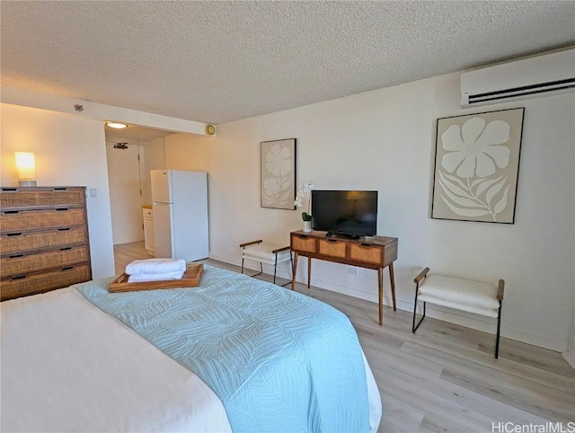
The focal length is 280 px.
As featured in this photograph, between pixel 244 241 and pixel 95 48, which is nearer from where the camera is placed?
pixel 95 48

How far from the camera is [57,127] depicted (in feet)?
11.3

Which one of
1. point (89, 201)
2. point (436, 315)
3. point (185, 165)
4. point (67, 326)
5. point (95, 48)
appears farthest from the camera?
point (185, 165)

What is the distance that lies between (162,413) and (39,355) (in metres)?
0.66

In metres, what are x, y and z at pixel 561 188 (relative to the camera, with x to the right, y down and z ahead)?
(2.13, -0.22, 2.20)

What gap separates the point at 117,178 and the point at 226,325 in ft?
19.8

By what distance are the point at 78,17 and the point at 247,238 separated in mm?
3272

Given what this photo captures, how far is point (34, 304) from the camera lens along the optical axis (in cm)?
154

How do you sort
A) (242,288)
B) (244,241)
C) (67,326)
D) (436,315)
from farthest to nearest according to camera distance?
(244,241) → (436,315) → (242,288) → (67,326)

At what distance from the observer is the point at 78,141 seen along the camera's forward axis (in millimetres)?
3611

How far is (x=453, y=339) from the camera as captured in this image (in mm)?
2463

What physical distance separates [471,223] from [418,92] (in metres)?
1.36

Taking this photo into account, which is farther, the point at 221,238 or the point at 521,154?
the point at 221,238

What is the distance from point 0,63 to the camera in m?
2.36

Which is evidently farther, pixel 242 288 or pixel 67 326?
pixel 242 288

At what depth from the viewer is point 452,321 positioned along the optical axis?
2.73 m

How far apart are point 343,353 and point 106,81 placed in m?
3.16

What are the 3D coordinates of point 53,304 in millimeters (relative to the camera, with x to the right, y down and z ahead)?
(-1279, 479, 1547)

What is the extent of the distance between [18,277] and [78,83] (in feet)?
6.67

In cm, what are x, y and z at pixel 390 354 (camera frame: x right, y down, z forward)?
(82, 110, 226)

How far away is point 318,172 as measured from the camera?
3.58 metres

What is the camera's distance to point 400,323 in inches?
108

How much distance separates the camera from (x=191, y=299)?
158 cm
